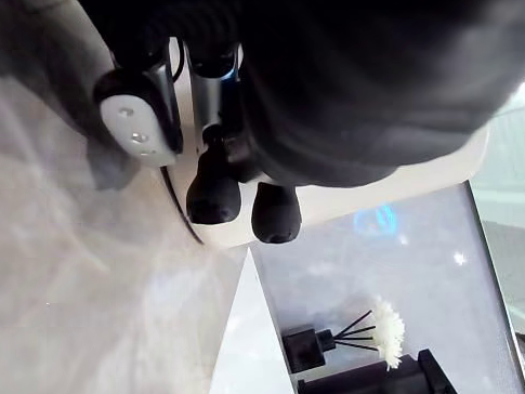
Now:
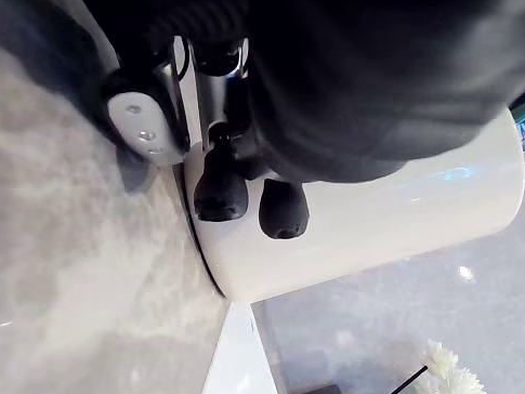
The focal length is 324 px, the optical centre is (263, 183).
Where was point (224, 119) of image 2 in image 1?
on the gripper
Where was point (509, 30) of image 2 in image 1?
on the gripper
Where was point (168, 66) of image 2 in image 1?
on the gripper
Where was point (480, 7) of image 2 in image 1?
on the gripper
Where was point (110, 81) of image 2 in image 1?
on the gripper
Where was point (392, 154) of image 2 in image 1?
on the gripper
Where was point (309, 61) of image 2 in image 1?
on the gripper
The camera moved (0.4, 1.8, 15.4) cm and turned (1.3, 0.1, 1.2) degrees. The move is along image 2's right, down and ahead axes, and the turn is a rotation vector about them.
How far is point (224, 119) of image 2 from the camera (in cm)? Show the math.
Match in image 1: it moves with the camera, so can't triangulate
Depth by eye: about 11.4 cm
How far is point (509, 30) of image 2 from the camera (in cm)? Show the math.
Match in image 1: it moves with the camera, so can't triangulate
Depth by eye: about 4.4 cm
